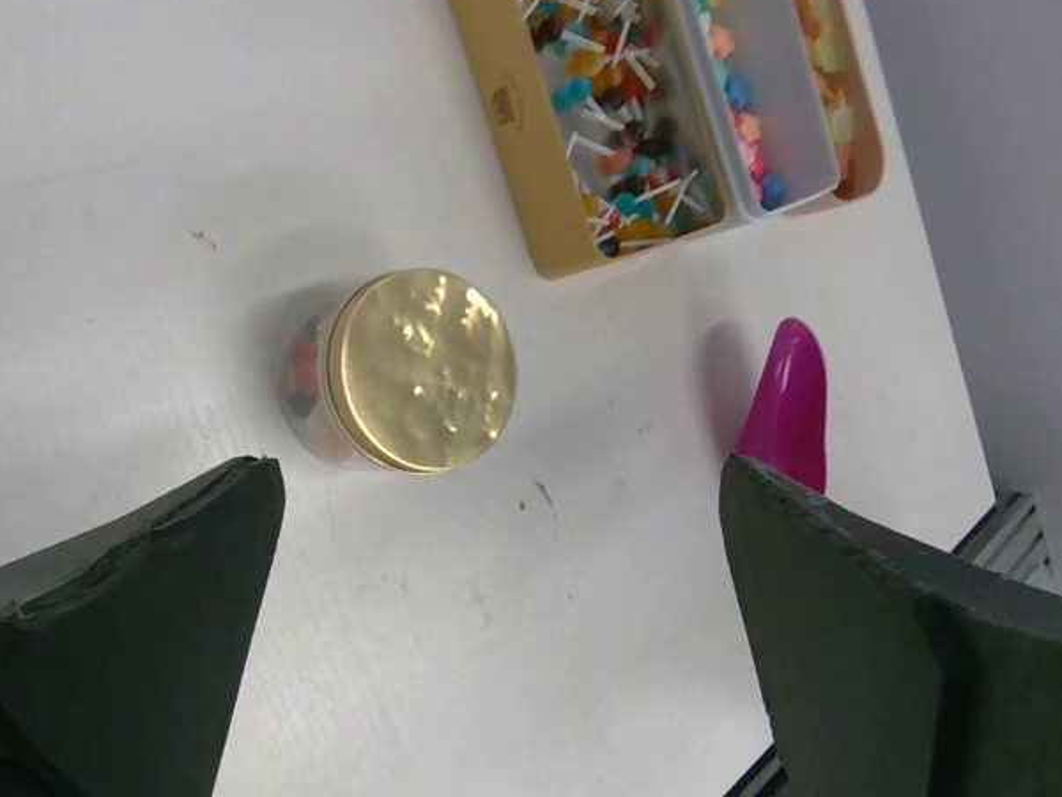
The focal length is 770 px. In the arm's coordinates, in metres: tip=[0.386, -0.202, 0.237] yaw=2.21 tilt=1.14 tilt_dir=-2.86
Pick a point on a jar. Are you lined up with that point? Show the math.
Jar: pixel (397, 379)
Where the gripper would land if lowered vertically: (197, 479)
Gap right in the picture ≈ 0.054 m
Gap up in the picture ≈ 0.038 m
Picture right, in the arm's axes = (cos(yaw), sin(yaw)) = (cos(2.21), sin(2.21)) = (-0.597, 0.803)
Picture up, in the arm's axes = (-sin(yaw), cos(yaw)) = (-0.803, -0.597)
Move = gap right * picture right + gap up * picture up = 0.054 * (-0.597, 0.803) + 0.038 * (-0.803, -0.597) = (-0.063, 0.021) m
Goal = tip + move = (0.386, -0.202) + (-0.063, 0.021) = (0.323, -0.181) m
Length of the move = sqrt((-0.063)^2 + 0.021^2) = 0.066 m
Lined up (within 0.02 m)? 0.066 >= 0.02, so no
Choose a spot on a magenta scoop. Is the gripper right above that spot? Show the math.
Magenta scoop: pixel (783, 438)
Where the gripper would land if lowered vertically: (197, 479)
Gap right in the picture ≈ 0.338 m
Gap up in the picture ≈ 0.028 m
Picture right, in the arm's axes = (cos(yaw), sin(yaw)) = (cos(2.21), sin(2.21)) = (-0.597, 0.803)
Picture up, in the arm's axes = (-sin(yaw), cos(yaw)) = (-0.803, -0.597)
Move = gap right * picture right + gap up * picture up = 0.338 * (-0.597, 0.803) + 0.028 * (-0.803, -0.597) = (-0.224, 0.255) m
Goal = tip + move = (0.386, -0.202) + (-0.224, 0.255) = (0.162, 0.053) m
Length of the move = sqrt((-0.224)^2 + 0.255^2) = 0.339 m
Lined up (within 0.02 m)? 0.339 >= 0.02, so no
